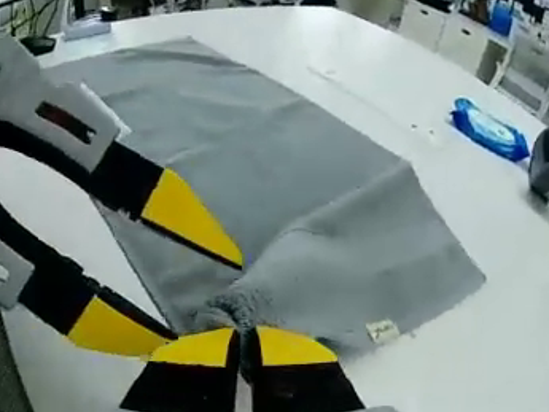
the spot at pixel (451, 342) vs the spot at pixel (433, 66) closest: the spot at pixel (451, 342)
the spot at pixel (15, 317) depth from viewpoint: 19.4cm
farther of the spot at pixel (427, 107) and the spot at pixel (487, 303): the spot at pixel (427, 107)
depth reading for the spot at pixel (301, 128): 44.2cm
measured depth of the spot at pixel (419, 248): 32.8cm
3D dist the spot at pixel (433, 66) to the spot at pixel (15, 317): 102.5cm
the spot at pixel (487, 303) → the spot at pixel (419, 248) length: 10.0cm
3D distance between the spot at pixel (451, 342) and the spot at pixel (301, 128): 32.0cm
